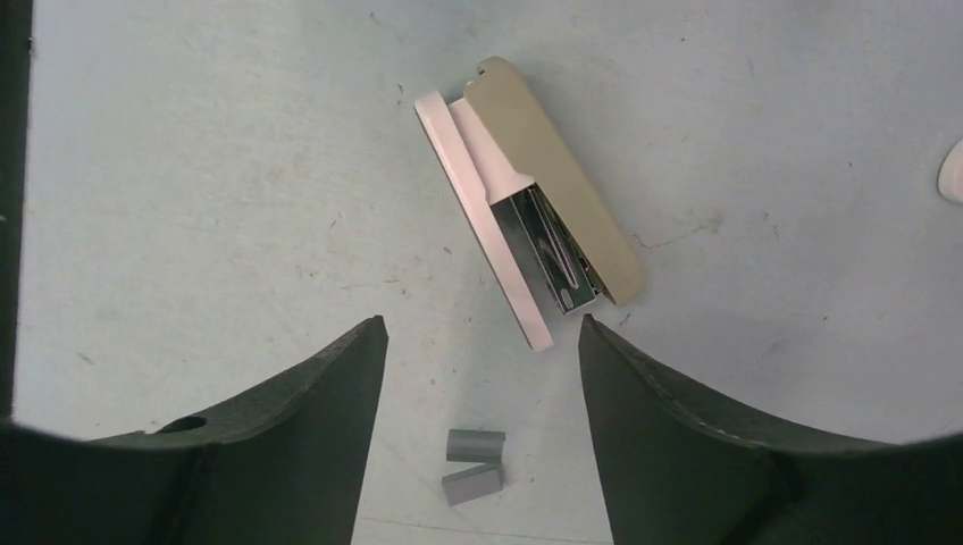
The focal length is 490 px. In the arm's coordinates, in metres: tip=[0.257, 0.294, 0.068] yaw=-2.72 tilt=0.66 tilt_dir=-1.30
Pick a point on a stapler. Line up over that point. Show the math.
Stapler: pixel (507, 158)
Where the gripper would land: (465, 279)
Gap right in the image ≈ 0.012 m
Gap up in the image ≈ 0.049 m
Image right, in the arm's axes = (cos(yaw), sin(yaw)) = (cos(-2.72), sin(-2.72)) = (-0.912, -0.409)
Image up, in the arm's axes = (-sin(yaw), cos(yaw)) = (0.409, -0.912)
Move = gap right × image right + gap up × image up = 0.012 × (-0.912, -0.409) + 0.049 × (0.409, -0.912) = (0.009, -0.050) m
New position = tip + move = (0.257, 0.294) + (0.009, -0.050) = (0.266, 0.244) m
Distance to move = √(0.009² + (-0.050)²) = 0.051 m
Lined up already (within 0.02 m)? 0.051 ≥ 0.02, so no
